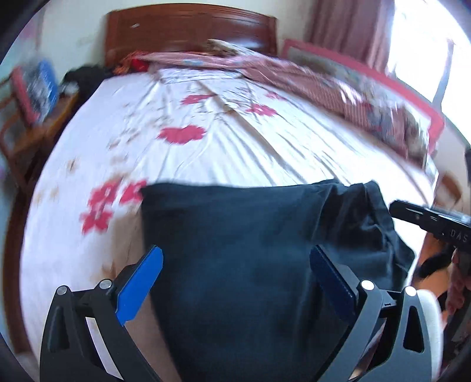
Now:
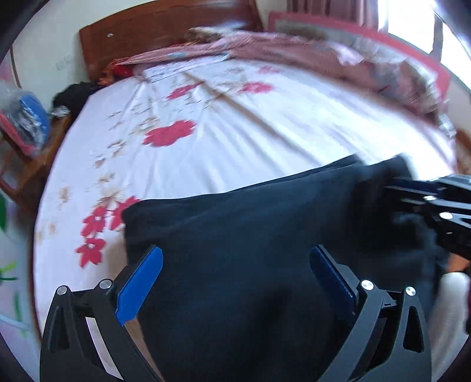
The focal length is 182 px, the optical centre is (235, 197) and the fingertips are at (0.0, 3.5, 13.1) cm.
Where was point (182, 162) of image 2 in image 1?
[192, 160]
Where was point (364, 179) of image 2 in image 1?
[341, 193]
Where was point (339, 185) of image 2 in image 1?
[321, 194]
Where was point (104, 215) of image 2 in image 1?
[114, 190]
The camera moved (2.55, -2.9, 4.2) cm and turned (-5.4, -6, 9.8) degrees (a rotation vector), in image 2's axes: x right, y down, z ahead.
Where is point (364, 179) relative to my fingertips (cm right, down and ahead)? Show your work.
Match in image 1: (341, 193)
Lens distortion: noticeable, but triangulation still works here
Corrected for the turn = (341, 193) rotated by (5.4, 6, -9.8) degrees = (366, 154)
Disparity in y = 154 − 179 = -25 px
Pixels from centre = 154 − 197 = -43 px
Depth = (focal length × move down − pixels from centre × move ahead) ÷ disparity = (182 × (-2.9) − (-43) × 4.2) ÷ (-25) = (-527.8 − (-180.6)) ÷ (-25) = -347.2 ÷ (-25) = 13.9 cm
Right of the camera ≈ 12.2 cm
Down from the camera ≈ -1.6 cm
From the fingertips = (right, down, depth) − fingertips = (12.2, -1.6, 13.9) − (0.0, 3.5, 13.1) = (12.2, -5.1, 0.8) cm
If I closed now, would that point be between the fingertips? no
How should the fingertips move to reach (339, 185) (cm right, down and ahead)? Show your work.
Match in image 1: (321, 194)
Lens distortion: noticeable, but triangulation still works here
Corrected for the turn = (321, 194) rotated by (5.4, 6, -9.8) degrees = (343, 159)
Disparity in y = 159 − 185 = -26 px
Pixels from centre = 159 − 197 = -38 px
Depth = (focal length × move down − pixels from centre × move ahead) ÷ disparity = (182 × (-2.9) − (-38) × 4.2) ÷ (-26) = (-527.8 − (-159.6)) ÷ (-26) = -368.2 ÷ (-26) = 14.2 cm
Right of the camera ≈ 9.3 cm
Down from the camera ≈ -1.1 cm
From the fingertips = (right, down, depth) − fingertips = (9.3, -1.1, 14.2) − (0.0, 3.5, 13.1) = (9.3, -4.6, 1.1) cm
If I closed now, would that point be between the fingertips? no
